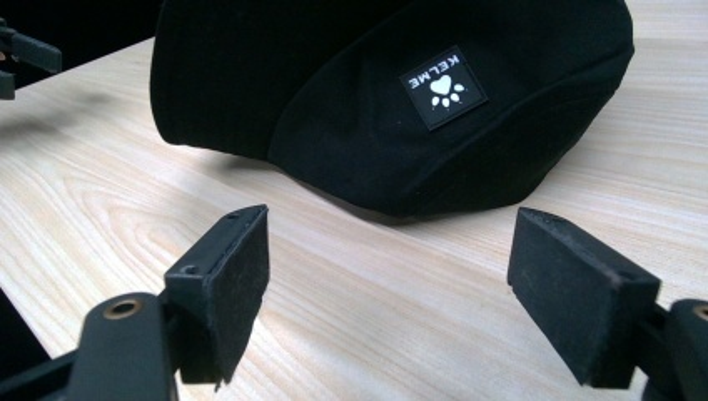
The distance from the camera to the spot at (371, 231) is 0.19 meters.
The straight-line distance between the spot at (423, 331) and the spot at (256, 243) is 0.09 meters.
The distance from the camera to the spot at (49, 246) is 0.23 meters.
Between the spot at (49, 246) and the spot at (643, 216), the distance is 0.33 meters.
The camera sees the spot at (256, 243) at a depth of 0.09 meters.
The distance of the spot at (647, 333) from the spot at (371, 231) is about 0.13 meters.
